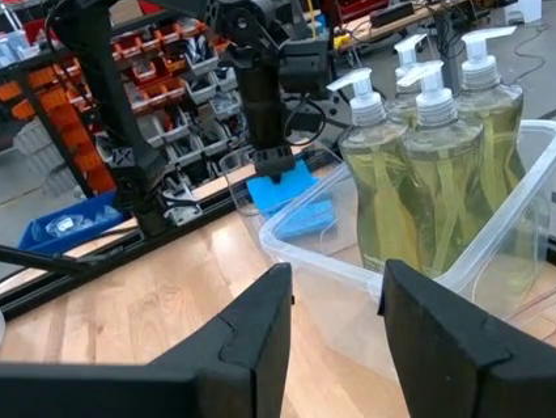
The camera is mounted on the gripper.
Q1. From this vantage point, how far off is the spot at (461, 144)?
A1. 30.2 cm

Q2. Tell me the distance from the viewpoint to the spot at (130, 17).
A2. 243.8 cm

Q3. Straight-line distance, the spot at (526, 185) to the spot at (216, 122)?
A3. 281.5 cm

